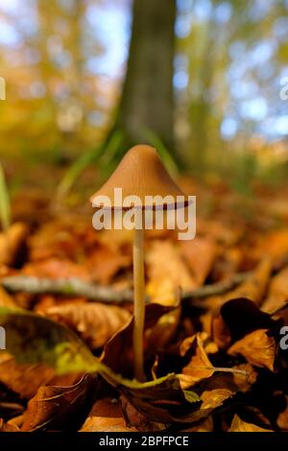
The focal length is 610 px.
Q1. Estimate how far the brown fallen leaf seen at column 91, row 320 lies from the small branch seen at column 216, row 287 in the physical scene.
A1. The Euclidean distance from the small branch seen at column 216, row 287 to the brown fallen leaf seen at column 91, row 320 measures 81mm.

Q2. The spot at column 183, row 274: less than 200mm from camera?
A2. no

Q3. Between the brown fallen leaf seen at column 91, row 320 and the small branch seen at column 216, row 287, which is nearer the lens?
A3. Comparing the small branch seen at column 216, row 287 with the brown fallen leaf seen at column 91, row 320, the nearer to the camera is the brown fallen leaf.

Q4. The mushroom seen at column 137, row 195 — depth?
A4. From the lens, the mushroom seen at column 137, row 195 is about 243mm away.

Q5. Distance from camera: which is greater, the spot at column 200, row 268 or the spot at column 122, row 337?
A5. Of the spot at column 200, row 268 and the spot at column 122, row 337, the one farther from the camera is the spot at column 200, row 268.

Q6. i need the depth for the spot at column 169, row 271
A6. The distance between the camera and the spot at column 169, row 271 comes out to 363mm.

